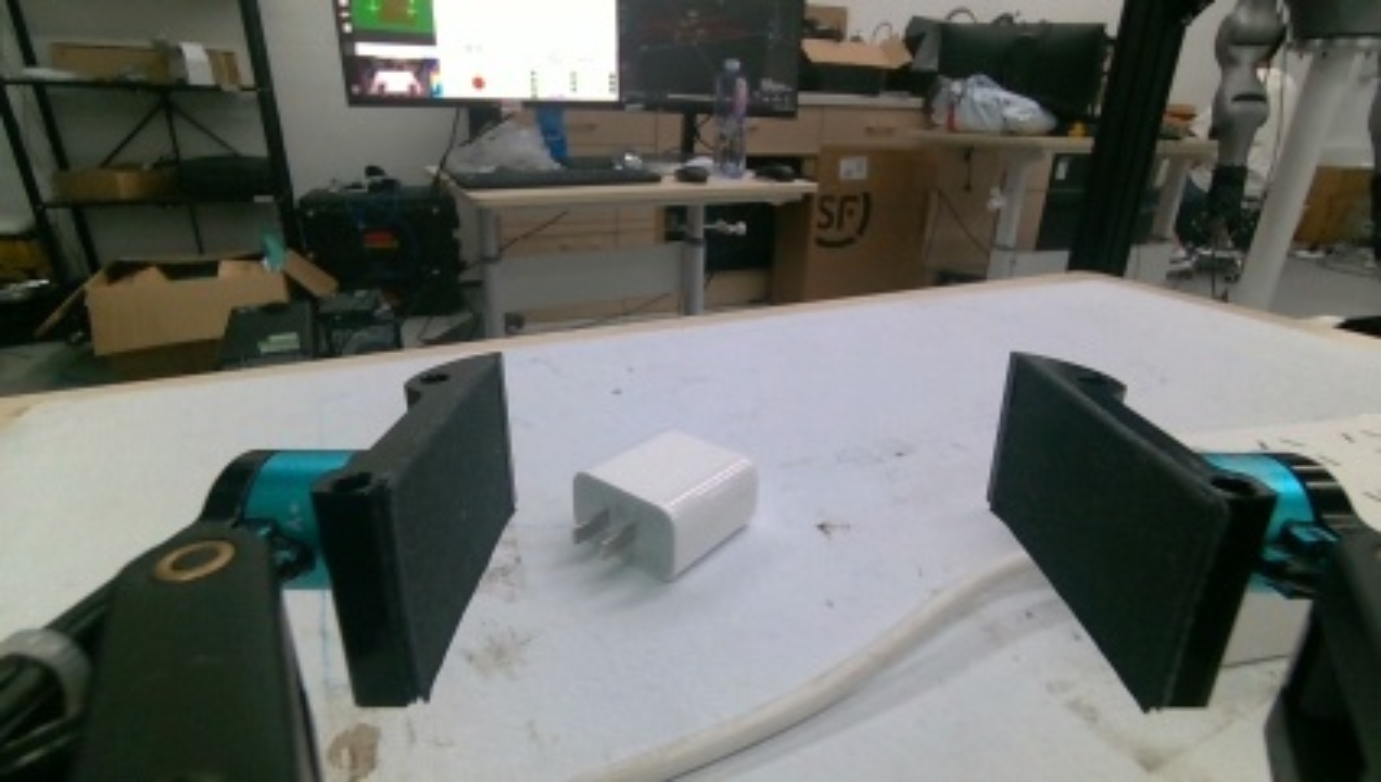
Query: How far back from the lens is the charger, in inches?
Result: Around 9.0 in.
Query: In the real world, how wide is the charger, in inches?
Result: Around 2.2 in.
